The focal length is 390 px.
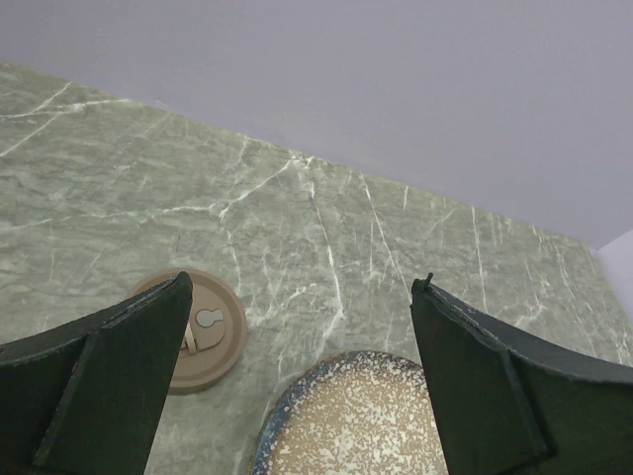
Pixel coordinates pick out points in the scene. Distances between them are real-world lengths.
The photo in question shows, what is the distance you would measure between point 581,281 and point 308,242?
1.893 ft

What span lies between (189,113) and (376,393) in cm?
43.2

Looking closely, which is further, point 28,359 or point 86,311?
point 86,311

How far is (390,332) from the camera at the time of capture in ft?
1.536

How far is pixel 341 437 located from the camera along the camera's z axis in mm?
361

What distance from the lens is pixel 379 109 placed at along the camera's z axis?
1.819ft

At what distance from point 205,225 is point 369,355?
0.233 m

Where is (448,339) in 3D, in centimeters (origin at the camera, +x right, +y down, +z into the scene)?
(3.7, 2.8, 10.7)

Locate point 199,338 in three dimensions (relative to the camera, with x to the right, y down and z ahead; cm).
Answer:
(-10.5, 8.9, 34.9)

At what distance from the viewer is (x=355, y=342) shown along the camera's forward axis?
17.28 inches

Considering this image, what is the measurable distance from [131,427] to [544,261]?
777 millimetres

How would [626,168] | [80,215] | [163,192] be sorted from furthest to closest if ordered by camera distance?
[626,168] > [163,192] > [80,215]

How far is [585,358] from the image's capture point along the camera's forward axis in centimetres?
7.5

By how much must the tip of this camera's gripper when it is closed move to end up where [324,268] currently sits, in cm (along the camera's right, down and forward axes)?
(1.8, 1.8, 33.3)

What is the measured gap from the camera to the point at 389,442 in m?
0.379

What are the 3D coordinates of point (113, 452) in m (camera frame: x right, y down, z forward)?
(-0.050, 0.053, 0.095)

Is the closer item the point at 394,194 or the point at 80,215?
the point at 80,215

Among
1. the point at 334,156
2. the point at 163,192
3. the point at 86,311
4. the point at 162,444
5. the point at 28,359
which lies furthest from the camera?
the point at 334,156

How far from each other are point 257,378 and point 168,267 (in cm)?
14.3

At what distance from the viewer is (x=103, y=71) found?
1.581 feet

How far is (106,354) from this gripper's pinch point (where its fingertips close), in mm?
73

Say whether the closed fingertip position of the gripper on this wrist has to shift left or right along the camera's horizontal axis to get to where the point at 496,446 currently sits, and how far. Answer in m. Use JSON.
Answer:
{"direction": "right", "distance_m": 0.043}

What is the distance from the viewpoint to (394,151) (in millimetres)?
617

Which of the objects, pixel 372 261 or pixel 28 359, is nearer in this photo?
pixel 28 359

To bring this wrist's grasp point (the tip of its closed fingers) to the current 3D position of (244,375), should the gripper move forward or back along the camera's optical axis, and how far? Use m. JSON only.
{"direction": "forward", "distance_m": 0.216}

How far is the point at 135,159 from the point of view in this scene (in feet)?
1.488

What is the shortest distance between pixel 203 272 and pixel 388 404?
23.4 centimetres
